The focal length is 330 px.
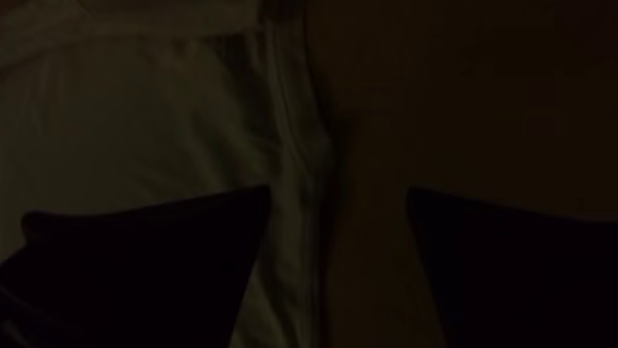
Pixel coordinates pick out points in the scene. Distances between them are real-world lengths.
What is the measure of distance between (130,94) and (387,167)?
198mm

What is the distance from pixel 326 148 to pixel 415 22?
107 mm

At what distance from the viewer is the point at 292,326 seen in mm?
217

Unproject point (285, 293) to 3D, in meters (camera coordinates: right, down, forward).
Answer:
(-0.017, 0.083, 0.216)

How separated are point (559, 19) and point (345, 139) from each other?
20.5 cm

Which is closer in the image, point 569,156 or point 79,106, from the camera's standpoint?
point 569,156

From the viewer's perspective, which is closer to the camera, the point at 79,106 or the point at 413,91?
the point at 413,91

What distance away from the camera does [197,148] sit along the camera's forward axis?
0.217m

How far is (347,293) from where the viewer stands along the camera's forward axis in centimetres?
21.3

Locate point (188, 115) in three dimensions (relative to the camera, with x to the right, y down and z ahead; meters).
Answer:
(-0.085, -0.038, 0.216)

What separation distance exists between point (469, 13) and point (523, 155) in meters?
0.111

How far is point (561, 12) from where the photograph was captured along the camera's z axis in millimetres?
182

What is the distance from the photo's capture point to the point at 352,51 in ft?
0.669

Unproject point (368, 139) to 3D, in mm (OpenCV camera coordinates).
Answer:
(38, -22, 206)

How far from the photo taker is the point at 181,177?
0.220m

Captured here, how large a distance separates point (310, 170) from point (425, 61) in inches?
4.16

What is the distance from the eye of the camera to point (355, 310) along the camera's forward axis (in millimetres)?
213

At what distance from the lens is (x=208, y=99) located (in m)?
0.213

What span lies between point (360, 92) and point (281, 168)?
0.071 meters

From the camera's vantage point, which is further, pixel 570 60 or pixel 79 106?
pixel 79 106

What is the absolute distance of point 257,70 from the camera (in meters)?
0.209
